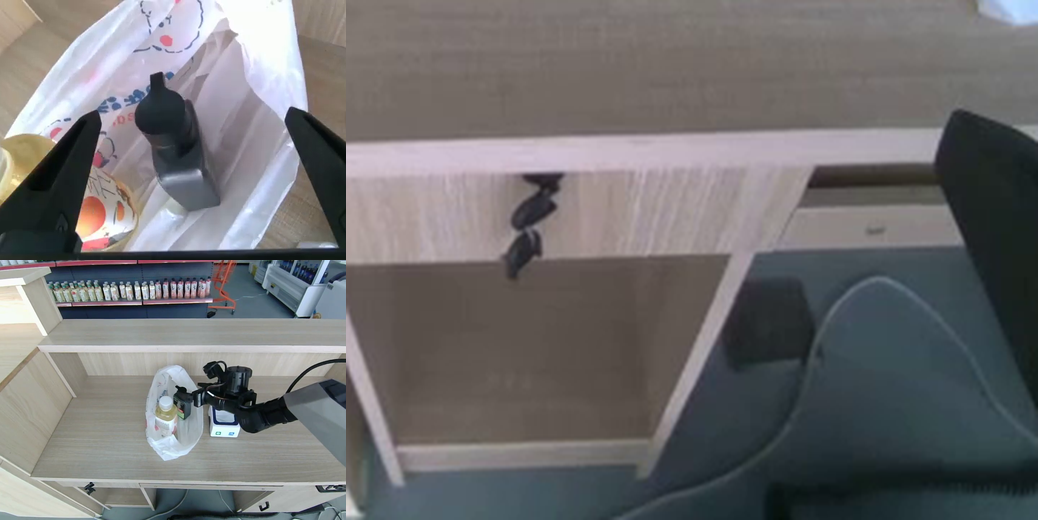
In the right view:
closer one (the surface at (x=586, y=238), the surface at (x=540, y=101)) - The surface at (x=540, y=101)
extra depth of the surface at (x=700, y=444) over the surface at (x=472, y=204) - 24.8 inches
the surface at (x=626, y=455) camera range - 40.7 inches
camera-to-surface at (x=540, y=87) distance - 17.3 inches
